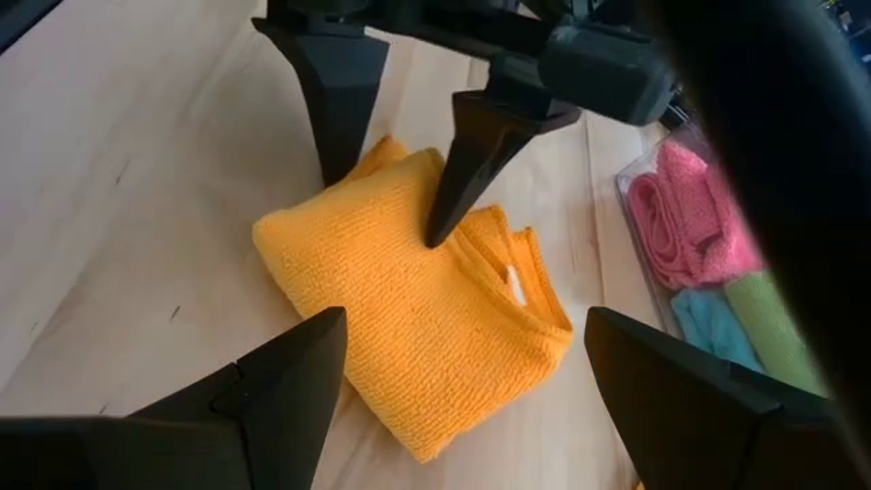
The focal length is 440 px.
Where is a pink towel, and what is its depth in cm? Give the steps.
Location: (697, 240)
Opposite edges: (658, 153), (714, 281)
Span in pixels = sqrt((714 - 658)**2 + (281 - 153)**2) = 140 px
Physical span ~ 11.1 cm
Distance from the camera = focal length * physical span / span in pixels = 440 * 11.1 / 140 = 34.9 cm
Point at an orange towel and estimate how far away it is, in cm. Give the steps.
Location: (455, 349)
Opposite edges: (347, 179), (510, 400)
Span in pixels = sqrt((510 - 347)**2 + (400 - 179)**2) = 275 px
Physical span ~ 12.1 cm
Distance from the camera = focal length * physical span / span in pixels = 440 * 12.1 / 275 = 19.4 cm
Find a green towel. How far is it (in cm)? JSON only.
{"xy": [751, 291], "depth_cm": 30.6}
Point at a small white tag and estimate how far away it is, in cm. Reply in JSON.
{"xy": [512, 271], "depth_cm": 21.6}
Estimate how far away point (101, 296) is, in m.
0.15
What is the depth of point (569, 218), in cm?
33.0
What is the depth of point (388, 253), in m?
0.19
